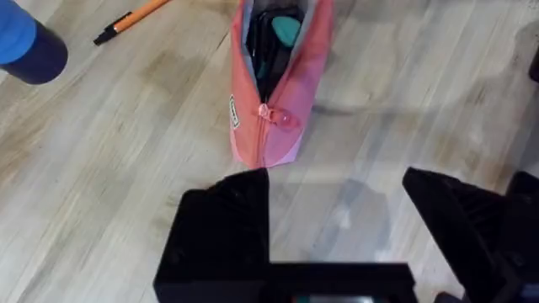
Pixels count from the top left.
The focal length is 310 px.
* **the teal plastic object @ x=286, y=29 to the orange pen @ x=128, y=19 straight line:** 0.216 metres
